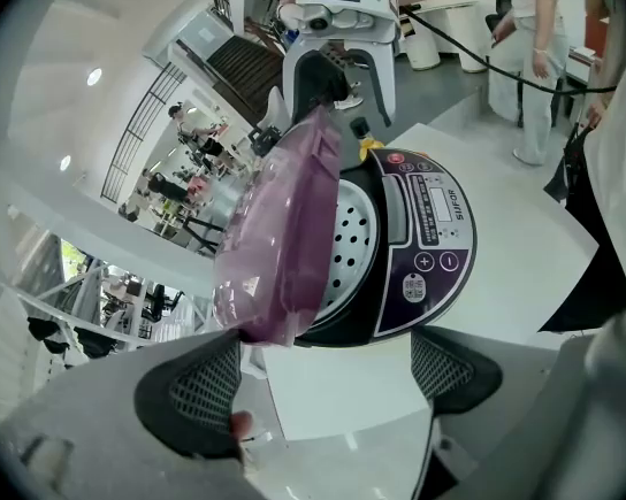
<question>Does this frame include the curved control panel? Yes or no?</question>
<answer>yes</answer>
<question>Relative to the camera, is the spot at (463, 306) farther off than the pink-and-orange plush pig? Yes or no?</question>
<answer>not in this picture</answer>
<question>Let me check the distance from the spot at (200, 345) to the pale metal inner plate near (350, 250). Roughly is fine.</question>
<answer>21 cm</answer>
